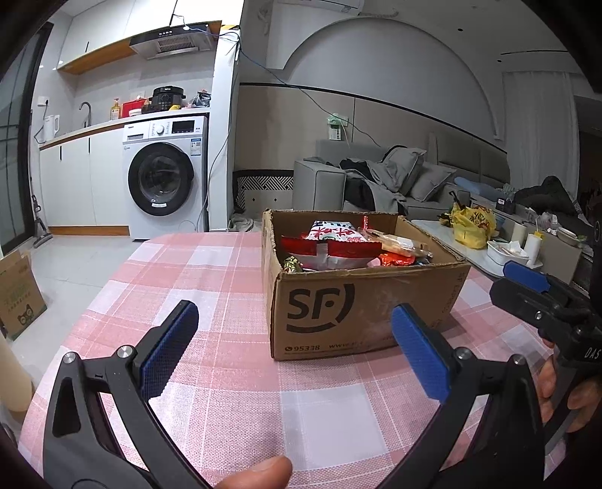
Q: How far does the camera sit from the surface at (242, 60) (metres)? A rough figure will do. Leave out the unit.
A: 2.25
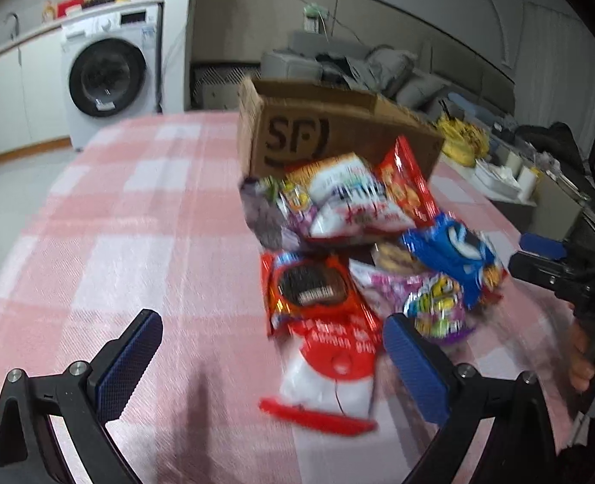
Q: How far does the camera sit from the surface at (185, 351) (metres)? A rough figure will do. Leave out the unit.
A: 0.16
